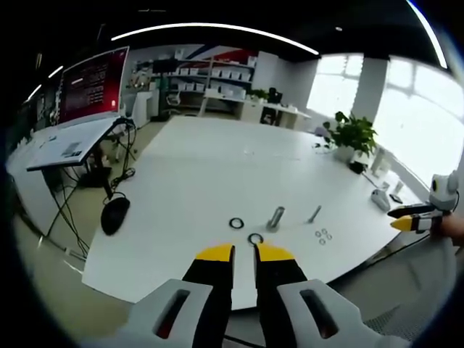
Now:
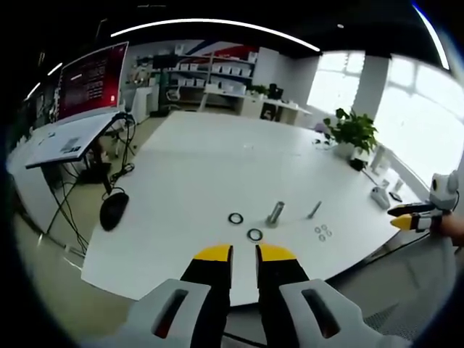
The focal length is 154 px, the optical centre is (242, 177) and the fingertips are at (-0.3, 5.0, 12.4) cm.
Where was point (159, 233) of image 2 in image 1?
[160, 238]
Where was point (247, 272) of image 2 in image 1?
[248, 276]
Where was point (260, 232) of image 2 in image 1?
[261, 237]
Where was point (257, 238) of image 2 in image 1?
[258, 242]
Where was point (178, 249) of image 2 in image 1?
[178, 254]
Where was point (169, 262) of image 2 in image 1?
[169, 266]
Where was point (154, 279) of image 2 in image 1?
[155, 282]
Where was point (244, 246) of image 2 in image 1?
[246, 250]
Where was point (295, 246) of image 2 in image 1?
[295, 249]
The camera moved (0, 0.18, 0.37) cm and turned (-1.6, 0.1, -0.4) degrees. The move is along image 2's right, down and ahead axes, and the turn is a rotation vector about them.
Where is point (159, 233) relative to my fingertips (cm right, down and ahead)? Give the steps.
In image 1: (160, 238)
Lens distortion: too large to triangulate
Depth ≈ 27.8 cm
Right of the camera ≈ -17.8 cm
Down from the camera ≈ 12.1 cm
From the fingertips = (right, down, depth) - fingertips = (-17.8, 12.1, 27.8) - (-0.3, 5.0, 12.4) = (-17.5, 7.1, 15.4) cm
Between the fingers? no
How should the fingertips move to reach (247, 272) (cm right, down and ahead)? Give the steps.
In image 1: (248, 276)
Lens distortion: too large to triangulate
Depth ≈ 25.4 cm
Right of the camera ≈ 1.0 cm
Down from the camera ≈ 18.2 cm
From the fingertips = (right, down, depth) - fingertips = (1.0, 18.2, 25.4) - (-0.3, 5.0, 12.4) = (1.3, 13.2, 13.0) cm
Between the fingers? no
